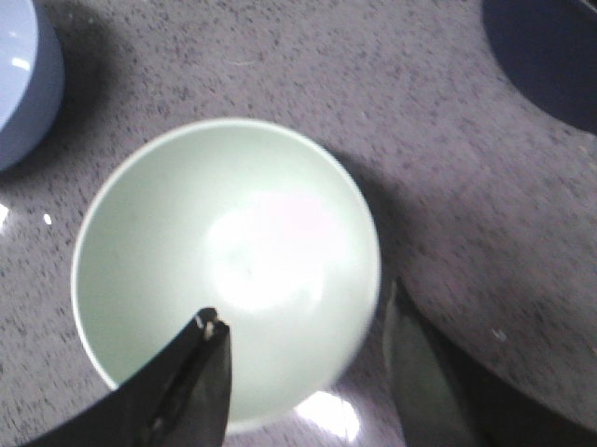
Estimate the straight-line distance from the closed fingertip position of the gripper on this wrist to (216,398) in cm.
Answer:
2.5

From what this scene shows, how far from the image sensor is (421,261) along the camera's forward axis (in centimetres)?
22.8

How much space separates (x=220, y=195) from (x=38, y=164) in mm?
125

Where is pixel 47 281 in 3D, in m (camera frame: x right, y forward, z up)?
(-0.144, 0.261, -0.039)

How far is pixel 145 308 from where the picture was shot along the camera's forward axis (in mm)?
216

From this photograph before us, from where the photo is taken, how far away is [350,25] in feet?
0.859

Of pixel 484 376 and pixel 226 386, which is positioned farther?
pixel 226 386

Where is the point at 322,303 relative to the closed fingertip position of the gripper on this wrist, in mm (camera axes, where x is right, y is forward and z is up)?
(9, 109, -13)

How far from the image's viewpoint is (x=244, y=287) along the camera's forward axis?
24.0cm

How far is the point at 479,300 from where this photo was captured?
22.0 centimetres

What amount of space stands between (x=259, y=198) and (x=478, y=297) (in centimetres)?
11.9

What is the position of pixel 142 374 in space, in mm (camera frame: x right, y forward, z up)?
(-29, 83, -29)

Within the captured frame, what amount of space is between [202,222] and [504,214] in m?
0.153

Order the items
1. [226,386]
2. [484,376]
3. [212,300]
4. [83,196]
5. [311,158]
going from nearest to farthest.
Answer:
[484,376]
[226,386]
[311,158]
[212,300]
[83,196]

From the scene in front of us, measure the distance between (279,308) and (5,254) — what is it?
0.167m

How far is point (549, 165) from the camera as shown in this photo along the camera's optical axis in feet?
0.748

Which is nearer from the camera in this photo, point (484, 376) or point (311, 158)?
point (484, 376)

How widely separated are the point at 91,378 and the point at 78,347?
1.8 centimetres

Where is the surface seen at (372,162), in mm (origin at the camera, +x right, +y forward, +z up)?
(38, 243, 27)

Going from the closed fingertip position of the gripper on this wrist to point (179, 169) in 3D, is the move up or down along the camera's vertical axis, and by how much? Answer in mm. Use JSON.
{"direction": "up", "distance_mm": 53}

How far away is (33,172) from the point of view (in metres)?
0.277

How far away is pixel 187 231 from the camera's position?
0.777 feet

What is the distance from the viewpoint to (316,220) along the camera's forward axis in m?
0.232

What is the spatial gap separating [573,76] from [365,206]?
0.121 m

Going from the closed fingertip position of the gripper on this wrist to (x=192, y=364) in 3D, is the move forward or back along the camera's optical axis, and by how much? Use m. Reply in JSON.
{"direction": "back", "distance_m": 0.020}

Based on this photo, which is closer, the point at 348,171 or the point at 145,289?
the point at 145,289

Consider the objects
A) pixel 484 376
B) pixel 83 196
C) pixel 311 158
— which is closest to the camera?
pixel 484 376
